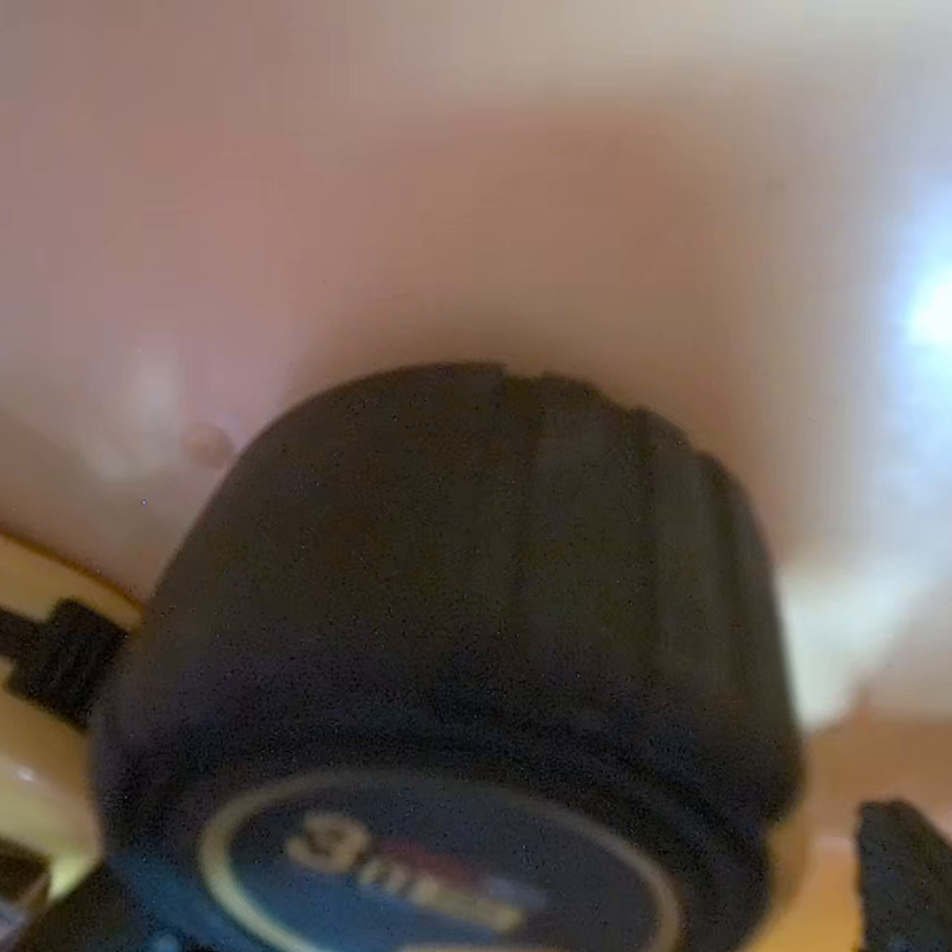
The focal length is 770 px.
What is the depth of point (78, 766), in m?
0.083
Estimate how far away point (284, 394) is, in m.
0.083
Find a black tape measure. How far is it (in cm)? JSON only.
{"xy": [452, 741], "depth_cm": 5.3}
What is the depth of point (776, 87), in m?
0.064
